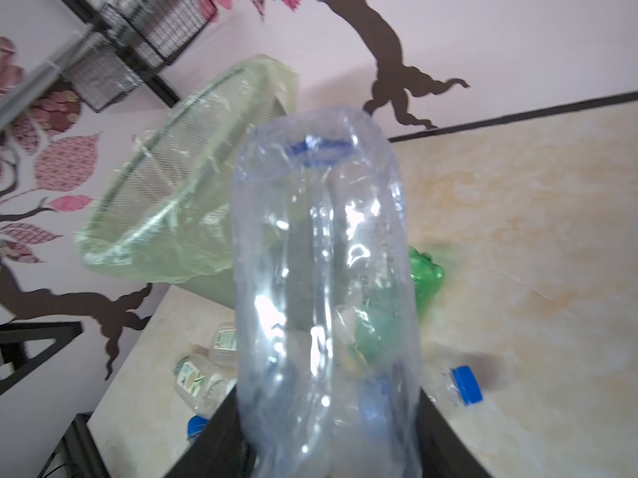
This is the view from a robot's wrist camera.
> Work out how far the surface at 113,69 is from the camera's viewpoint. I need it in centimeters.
The surface at 113,69 sits about 62.5 cm away.
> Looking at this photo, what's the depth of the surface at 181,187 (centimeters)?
Roughly 19.8 cm.
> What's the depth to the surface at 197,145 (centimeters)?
Its depth is about 40.8 cm.
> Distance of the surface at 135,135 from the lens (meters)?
Maybe 0.702 m.
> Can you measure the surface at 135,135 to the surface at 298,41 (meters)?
It's about 0.497 m.
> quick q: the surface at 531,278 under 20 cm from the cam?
nope
